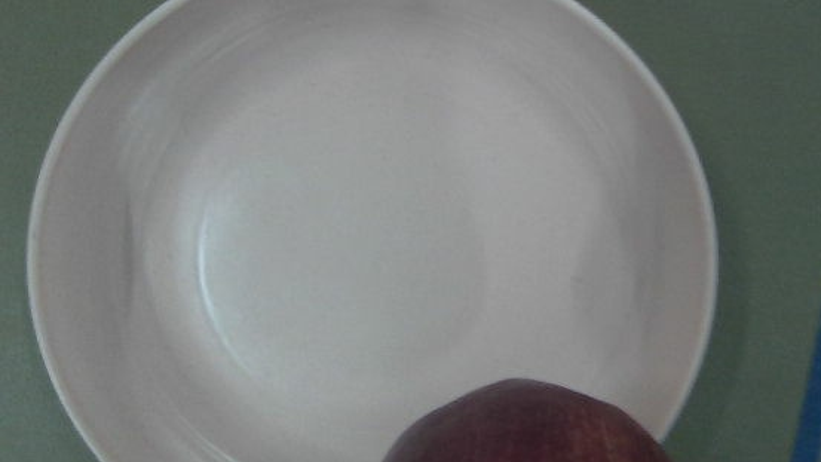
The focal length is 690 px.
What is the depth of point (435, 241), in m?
0.222
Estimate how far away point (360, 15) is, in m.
0.203
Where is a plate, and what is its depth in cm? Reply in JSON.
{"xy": [367, 183], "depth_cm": 21.9}
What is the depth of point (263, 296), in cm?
22.5
